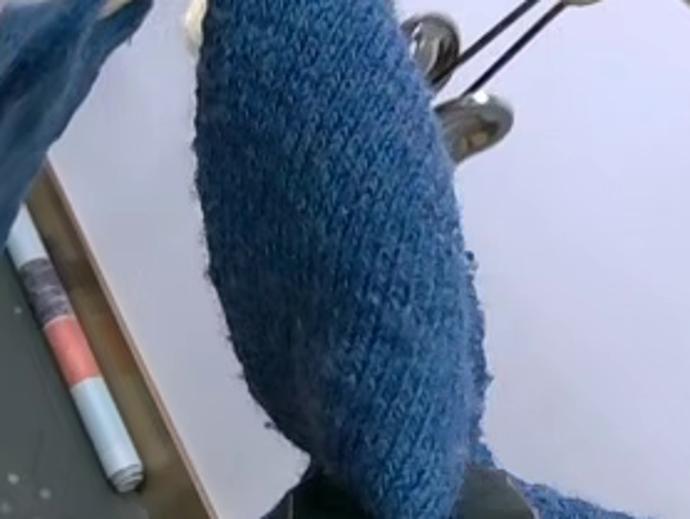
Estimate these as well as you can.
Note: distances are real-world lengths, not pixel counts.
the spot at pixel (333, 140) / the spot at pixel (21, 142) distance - 14.7 cm
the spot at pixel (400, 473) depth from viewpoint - 7.7 cm
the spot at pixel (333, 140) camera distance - 8.0 cm
